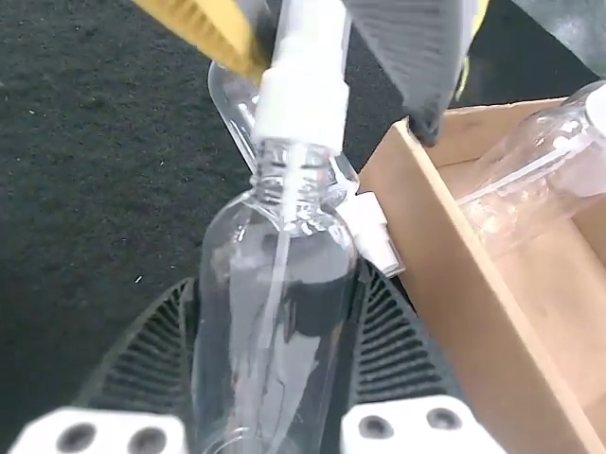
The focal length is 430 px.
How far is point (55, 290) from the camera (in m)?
0.164
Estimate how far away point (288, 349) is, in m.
0.114
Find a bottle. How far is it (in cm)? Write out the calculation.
Position in the image: (543, 172)
Edges: (519, 124), (572, 216)
Span in the image = sqrt((572 - 519)**2 + (216 - 124)**2) = 106 px
Physical span ~ 4.4 cm
Depth = focal length * physical span / span in the image = 430 * 4.4 / 106 = 17.8 cm
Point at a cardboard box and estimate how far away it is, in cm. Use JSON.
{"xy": [516, 321], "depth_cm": 15.7}
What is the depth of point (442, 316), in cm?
18.8
